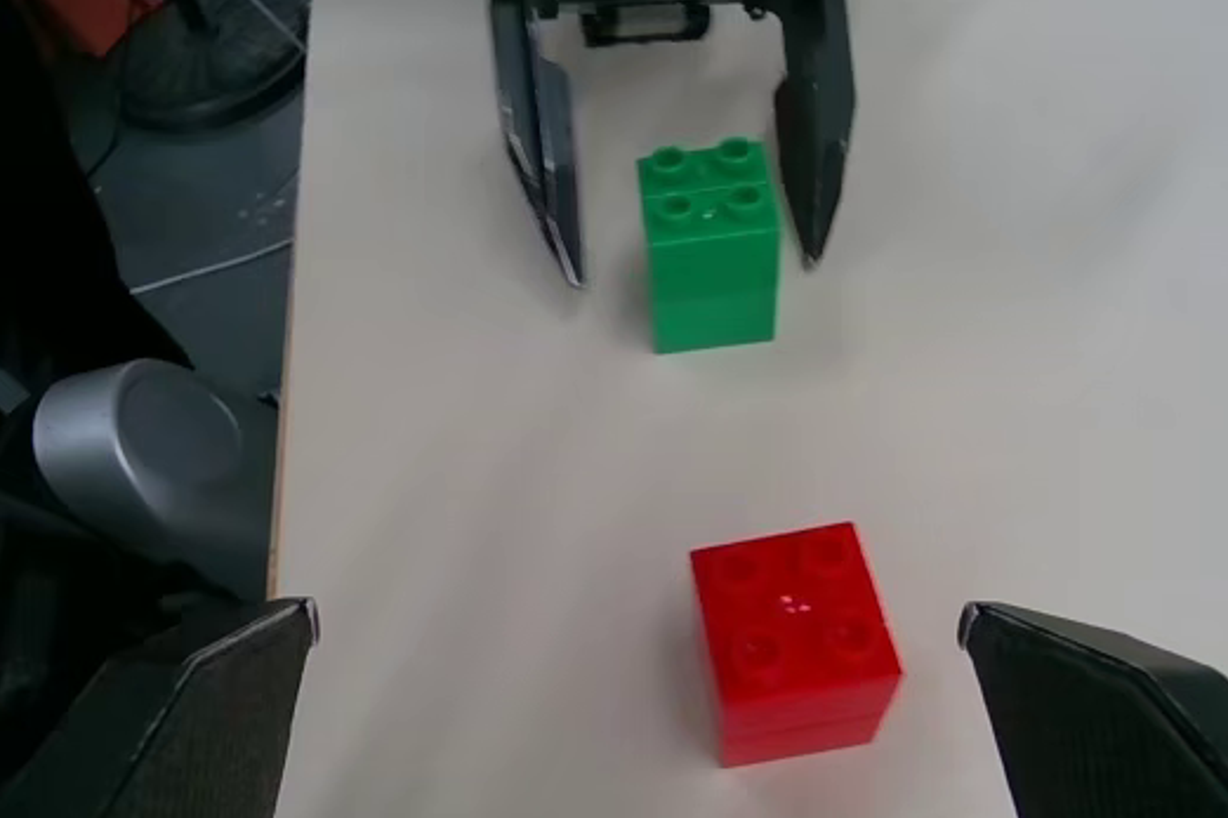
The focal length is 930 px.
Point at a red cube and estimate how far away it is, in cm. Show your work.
Position in the image: (793, 637)
Edge pixels: (707, 659), (888, 627)
Size in pixels = sqrt((888 - 707)**2 + (659 - 627)**2) = 184 px
Physical size ~ 3.1 cm
Distance = focal length * physical size / size in pixels = 930 * 3.1 / 184 = 15.7 cm
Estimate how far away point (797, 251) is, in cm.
25.4
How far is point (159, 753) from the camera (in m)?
0.07
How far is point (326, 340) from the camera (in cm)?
26.7
